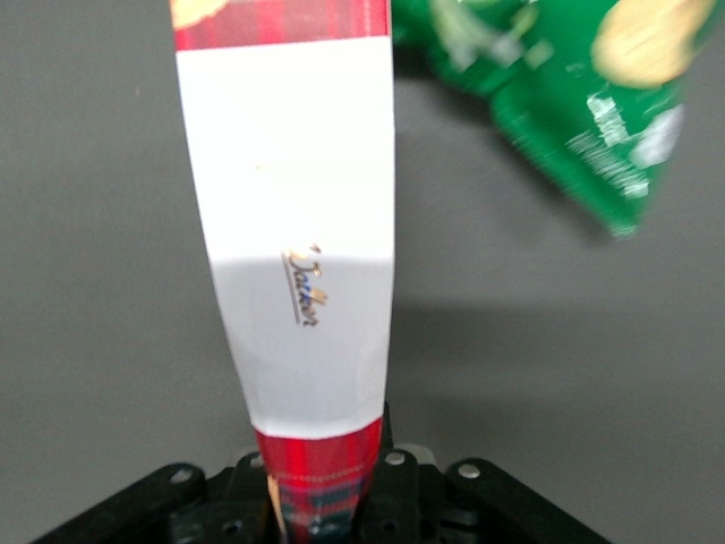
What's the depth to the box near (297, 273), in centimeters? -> About 6.9 centimetres
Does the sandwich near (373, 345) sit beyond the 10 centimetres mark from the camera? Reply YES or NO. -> I can't answer that: there isn't a sandwich in the photo.
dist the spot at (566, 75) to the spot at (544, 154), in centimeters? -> About 3.6 centimetres
